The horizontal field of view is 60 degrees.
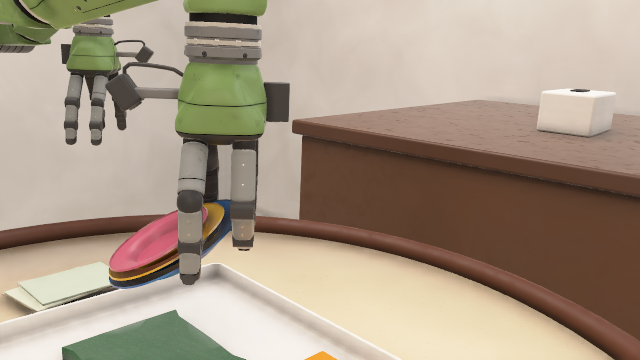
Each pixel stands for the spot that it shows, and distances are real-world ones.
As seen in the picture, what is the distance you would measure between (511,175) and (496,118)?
0.637 metres

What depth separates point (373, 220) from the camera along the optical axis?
141.8cm

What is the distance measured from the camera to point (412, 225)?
1343 mm

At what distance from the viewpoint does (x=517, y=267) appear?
118.7 cm

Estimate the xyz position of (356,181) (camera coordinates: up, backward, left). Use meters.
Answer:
(-0.004, -1.433, -0.095)

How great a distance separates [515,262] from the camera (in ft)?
3.899

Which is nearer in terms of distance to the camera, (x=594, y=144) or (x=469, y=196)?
(x=469, y=196)

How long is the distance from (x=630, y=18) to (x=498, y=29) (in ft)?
1.655

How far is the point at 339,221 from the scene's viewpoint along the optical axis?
149.2 centimetres

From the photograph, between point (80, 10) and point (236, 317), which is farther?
point (236, 317)

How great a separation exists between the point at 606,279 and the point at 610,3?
4.677 feet

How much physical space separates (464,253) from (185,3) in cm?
100.3

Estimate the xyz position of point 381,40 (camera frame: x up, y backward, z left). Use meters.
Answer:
(0.698, -2.746, -0.308)

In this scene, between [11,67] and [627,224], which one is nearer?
[627,224]

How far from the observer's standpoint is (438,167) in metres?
1.273

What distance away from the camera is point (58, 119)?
2678 mm

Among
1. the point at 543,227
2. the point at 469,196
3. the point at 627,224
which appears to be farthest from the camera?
the point at 469,196

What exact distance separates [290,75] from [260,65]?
0.253 meters

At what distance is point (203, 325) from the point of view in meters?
0.640

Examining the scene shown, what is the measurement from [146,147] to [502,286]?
263.5 centimetres

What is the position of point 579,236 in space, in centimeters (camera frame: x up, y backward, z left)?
(-11.3, -109.4, -51.7)

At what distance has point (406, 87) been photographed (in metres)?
2.697

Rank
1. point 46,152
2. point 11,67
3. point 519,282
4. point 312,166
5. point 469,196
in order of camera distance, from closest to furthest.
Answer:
point 519,282
point 469,196
point 312,166
point 11,67
point 46,152
